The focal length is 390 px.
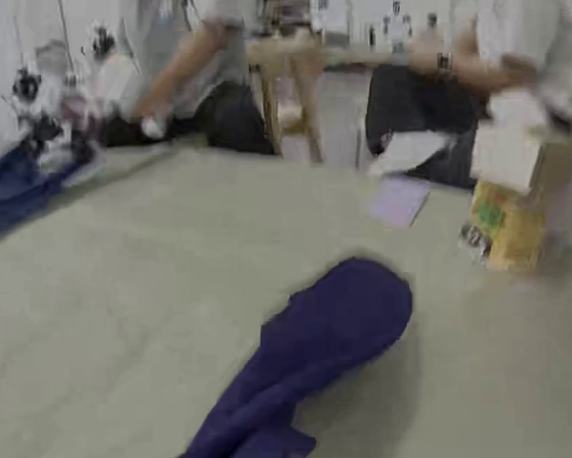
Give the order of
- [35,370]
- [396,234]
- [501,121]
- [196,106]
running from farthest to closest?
[196,106]
[396,234]
[501,121]
[35,370]

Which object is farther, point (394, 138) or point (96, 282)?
point (394, 138)

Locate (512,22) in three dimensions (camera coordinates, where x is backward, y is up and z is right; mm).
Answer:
(-766, 523, 526)

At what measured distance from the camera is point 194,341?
14.53 inches

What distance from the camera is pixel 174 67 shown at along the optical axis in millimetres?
1055

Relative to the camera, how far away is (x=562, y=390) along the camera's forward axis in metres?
0.28

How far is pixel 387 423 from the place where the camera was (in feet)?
0.90

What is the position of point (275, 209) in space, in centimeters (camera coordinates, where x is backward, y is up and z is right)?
(-62.9, 3.2, -1.6)

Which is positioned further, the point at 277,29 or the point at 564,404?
the point at 277,29

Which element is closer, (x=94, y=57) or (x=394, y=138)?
(x=394, y=138)

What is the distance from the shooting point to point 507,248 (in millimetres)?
459

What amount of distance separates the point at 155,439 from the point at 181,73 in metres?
1.01

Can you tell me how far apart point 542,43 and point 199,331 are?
938 mm

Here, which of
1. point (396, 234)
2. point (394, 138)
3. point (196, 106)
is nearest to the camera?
point (396, 234)

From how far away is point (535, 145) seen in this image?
382 millimetres

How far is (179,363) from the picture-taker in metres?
0.34

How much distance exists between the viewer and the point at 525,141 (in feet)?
1.29

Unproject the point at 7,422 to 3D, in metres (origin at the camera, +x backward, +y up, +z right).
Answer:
(-0.279, -0.170, -0.273)

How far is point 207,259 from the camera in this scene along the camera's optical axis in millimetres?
504

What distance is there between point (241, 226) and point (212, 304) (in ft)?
0.60

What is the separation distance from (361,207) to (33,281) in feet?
1.70

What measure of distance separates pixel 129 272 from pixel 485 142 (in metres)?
0.48

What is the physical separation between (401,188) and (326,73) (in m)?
7.64
